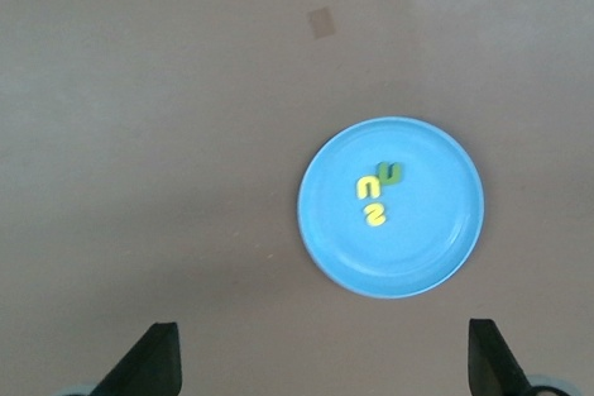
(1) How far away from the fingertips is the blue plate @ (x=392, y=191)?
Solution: 38.3 centimeters
